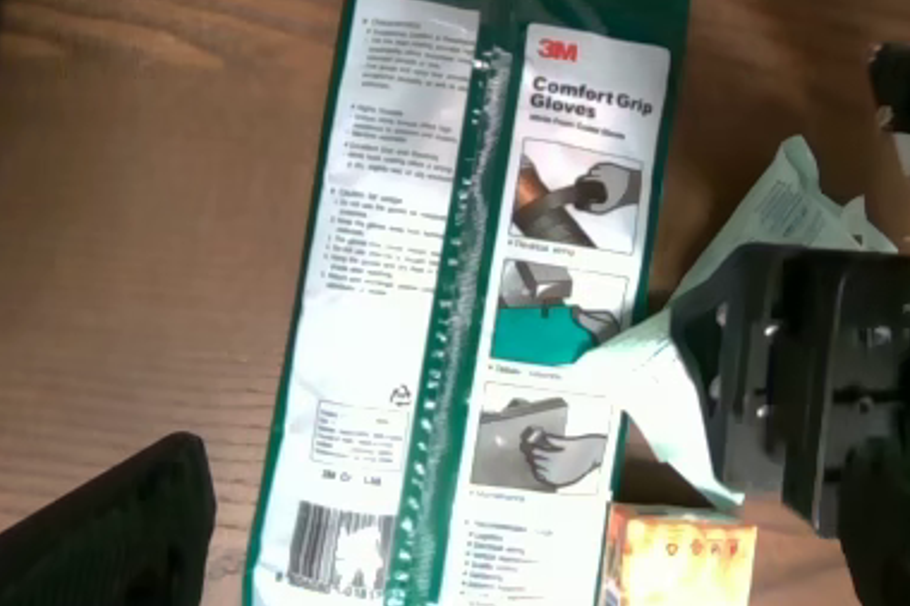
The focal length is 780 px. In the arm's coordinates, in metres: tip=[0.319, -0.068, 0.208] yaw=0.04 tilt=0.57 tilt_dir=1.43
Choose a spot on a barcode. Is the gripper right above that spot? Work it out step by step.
Barcode: at (341, 537)
Where the gripper would land: (457, 348)
Gap right in the image: about -0.041 m
Gap up in the image: about -0.067 m
Image right, in the arm's axes = (cos(yaw), sin(yaw)) = (cos(0.04), sin(0.04)) = (0.999, 0.040)
Image up, in the arm's axes = (-sin(yaw), cos(yaw)) = (-0.040, 0.999)
Move = gap right * image right + gap up * image up = -0.041 * (0.999, 0.040) + (-0.067) * (-0.040, 0.999) = (-0.038, -0.069) m
Target = tip + move = (0.319, -0.068) + (-0.038, -0.069) = (0.281, -0.137) m
Distance to move = sqrt((-0.038)^2 + (-0.069)^2) = 0.079 m
Lined up (within 0.02 m)? 0.079 >= 0.02, so no
